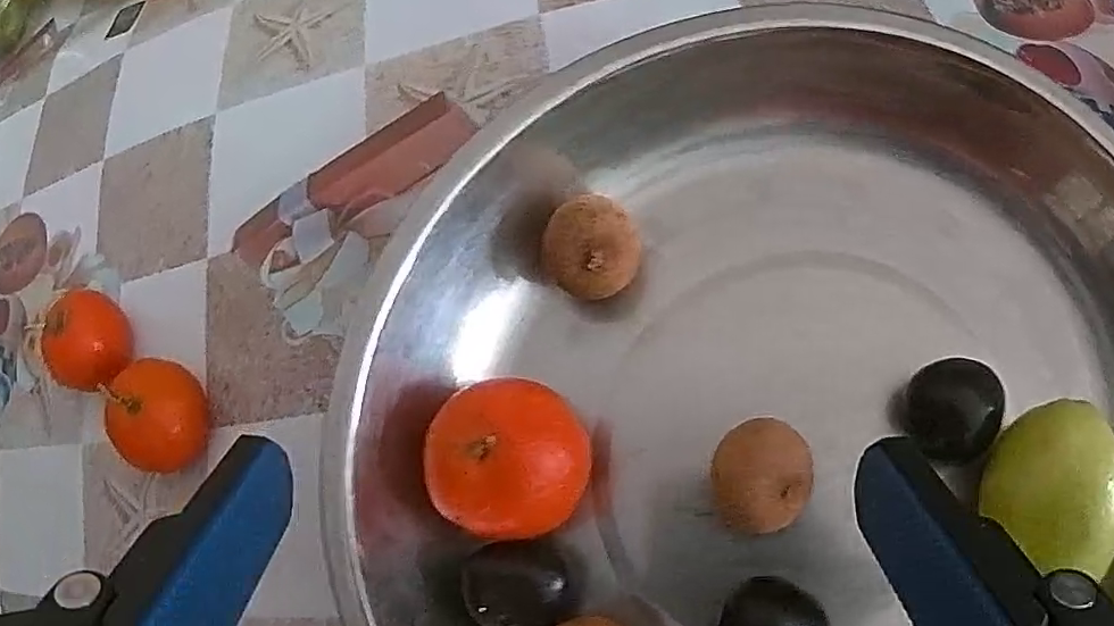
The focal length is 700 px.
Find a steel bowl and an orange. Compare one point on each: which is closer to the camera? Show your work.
Steel bowl: pixel (858, 197), depth ≈ 18.5 cm
Orange: pixel (505, 452), depth ≈ 14.8 cm
Compare the depths: 14.8 < 18.5
Answer: orange
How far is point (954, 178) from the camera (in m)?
0.177
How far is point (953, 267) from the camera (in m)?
0.173
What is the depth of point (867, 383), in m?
0.168
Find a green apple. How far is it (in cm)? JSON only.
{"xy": [1055, 478], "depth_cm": 11.8}
